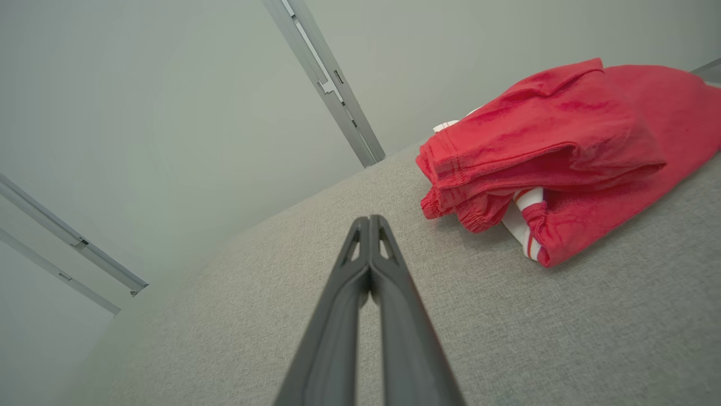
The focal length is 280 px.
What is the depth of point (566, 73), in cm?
21.0
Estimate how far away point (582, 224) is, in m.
0.181
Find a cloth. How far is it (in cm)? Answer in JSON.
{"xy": [584, 133], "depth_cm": 17.0}
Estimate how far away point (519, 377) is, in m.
0.166
